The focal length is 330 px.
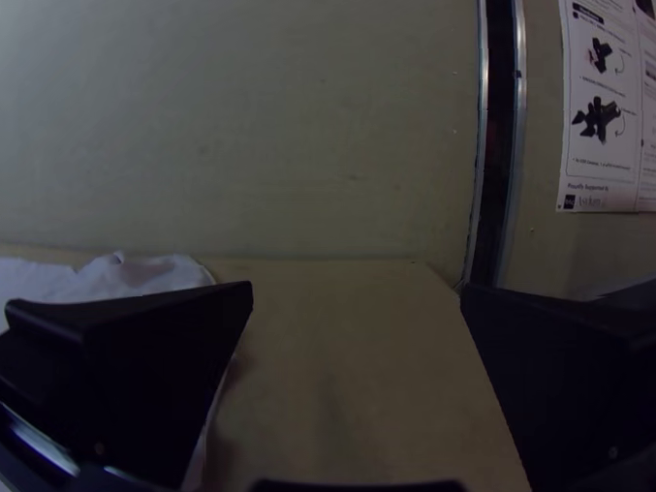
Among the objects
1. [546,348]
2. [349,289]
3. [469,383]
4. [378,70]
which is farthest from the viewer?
[378,70]

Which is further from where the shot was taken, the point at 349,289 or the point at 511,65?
the point at 511,65

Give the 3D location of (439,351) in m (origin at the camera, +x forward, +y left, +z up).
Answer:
(0.323, -0.113, -0.113)

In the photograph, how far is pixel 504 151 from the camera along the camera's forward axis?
0.559 m

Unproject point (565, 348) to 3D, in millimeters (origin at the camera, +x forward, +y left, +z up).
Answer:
(54, -48, -23)

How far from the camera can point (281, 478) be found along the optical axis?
0.181 meters

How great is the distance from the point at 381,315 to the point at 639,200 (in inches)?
33.73

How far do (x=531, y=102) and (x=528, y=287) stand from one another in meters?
0.409

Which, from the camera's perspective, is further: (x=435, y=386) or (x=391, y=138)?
(x=391, y=138)

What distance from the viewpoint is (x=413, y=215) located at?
0.586 metres

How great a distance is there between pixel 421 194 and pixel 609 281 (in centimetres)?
68.6

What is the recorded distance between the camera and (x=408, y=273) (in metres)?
0.521

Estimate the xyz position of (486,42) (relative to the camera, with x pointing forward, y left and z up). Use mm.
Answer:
(487, -295, 380)

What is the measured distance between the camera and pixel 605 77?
50.0 centimetres

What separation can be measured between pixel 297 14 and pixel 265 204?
33.6 cm

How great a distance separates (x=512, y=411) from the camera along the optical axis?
0.235 ft

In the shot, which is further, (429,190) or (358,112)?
(429,190)

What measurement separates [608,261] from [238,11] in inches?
41.73

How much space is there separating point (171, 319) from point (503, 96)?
25.84 inches

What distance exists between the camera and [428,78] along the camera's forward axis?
1.679 ft

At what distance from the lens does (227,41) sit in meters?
0.466

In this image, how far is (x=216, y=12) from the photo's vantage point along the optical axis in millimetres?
447

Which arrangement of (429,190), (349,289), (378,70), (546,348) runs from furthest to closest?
(429,190) → (378,70) → (349,289) → (546,348)
